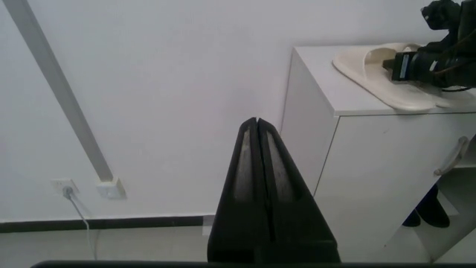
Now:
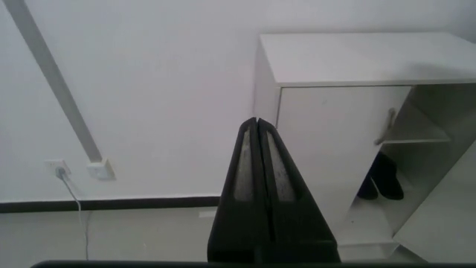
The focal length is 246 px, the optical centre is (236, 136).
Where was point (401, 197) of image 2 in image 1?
[447, 225]
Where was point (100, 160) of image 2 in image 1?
[111, 179]
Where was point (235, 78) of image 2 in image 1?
[262, 93]
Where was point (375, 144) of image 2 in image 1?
[436, 174]
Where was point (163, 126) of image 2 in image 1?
[180, 143]
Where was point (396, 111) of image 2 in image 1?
[468, 140]
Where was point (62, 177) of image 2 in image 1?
[69, 197]
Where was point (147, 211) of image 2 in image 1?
[159, 231]
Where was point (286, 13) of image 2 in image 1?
[324, 22]
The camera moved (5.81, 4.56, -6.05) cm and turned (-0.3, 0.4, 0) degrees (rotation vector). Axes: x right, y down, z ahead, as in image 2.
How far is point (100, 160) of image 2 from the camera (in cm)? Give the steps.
In image 1: (111, 179)
Lens distortion: small
With the camera's turn undone = (111, 179) rotated by (0.3, -0.4, 0) degrees = (109, 178)
Parallax in y = 178 − 160 = 18 px
Pixels from centre = 178 − 136 = 42 px
Depth = (focal length × move down − pixels from centre × move ahead) / parallax = (246 × 4.56 − 42 × (-6.05)) / 18 = (1121.76 − (-254.1)) / 18 = 1375.86 / 18 = 76.4 cm
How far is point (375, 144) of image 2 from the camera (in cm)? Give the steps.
In image 1: (436, 174)
Lens distortion: small
With the camera's turn undone = (436, 174) rotated by (0.3, -0.4, 0) degrees = (433, 172)
Parallax in x = 433 − 375 = 58 px
Pixels from centre = 433 − 236 = 197 px
Depth = (focal length × move right − pixels from centre × move ahead) / parallax = (246 × 5.81 − 197 × (-6.05)) / 58 = (1429.26 − (-1191.85)) / 58 = 2621.11 / 58 = 45.2 cm
